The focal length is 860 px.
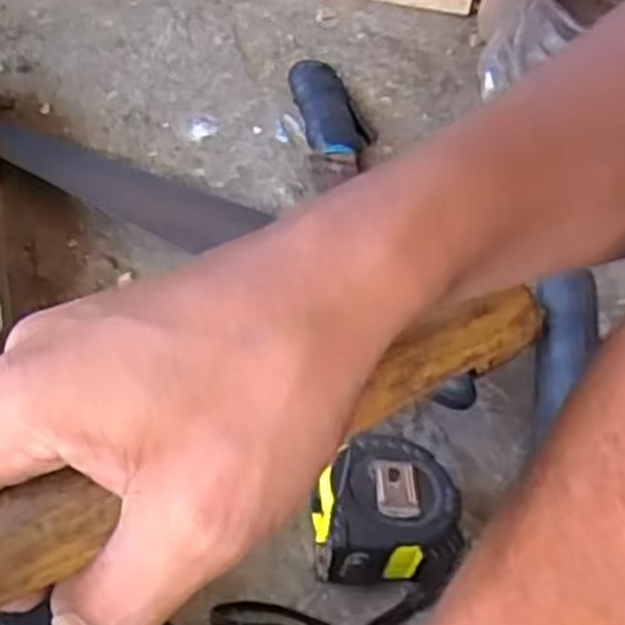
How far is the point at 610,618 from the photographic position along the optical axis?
0.254 meters

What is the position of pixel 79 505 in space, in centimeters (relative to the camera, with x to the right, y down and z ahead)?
(-5.4, 4.5, 19.9)

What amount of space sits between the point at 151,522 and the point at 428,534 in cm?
32.3

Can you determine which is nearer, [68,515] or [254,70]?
[68,515]

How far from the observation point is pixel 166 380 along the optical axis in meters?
0.190

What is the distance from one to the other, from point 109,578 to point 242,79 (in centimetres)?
69.6

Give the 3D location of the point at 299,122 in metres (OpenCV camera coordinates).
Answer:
(-0.013, -0.175, 0.791)

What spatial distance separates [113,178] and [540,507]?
481mm

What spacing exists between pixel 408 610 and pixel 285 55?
1.862 feet

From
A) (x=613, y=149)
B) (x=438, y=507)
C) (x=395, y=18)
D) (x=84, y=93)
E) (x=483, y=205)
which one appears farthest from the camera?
(x=395, y=18)

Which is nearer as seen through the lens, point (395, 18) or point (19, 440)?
point (19, 440)

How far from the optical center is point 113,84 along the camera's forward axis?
0.778 m

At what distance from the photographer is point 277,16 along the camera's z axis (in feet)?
2.999

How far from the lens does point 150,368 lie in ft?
0.625

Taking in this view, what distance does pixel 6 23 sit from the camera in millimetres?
829

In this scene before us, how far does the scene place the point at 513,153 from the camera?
0.796 ft

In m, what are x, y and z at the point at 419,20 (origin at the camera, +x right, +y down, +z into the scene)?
(0.116, -0.323, 0.967)

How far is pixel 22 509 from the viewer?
194 mm

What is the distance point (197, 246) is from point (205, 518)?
0.454 metres

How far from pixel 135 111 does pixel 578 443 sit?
59.2 centimetres

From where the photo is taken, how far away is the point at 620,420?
0.763 feet

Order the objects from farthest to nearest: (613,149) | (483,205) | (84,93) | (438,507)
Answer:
(84,93) > (438,507) > (613,149) > (483,205)

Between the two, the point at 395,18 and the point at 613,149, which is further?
the point at 395,18
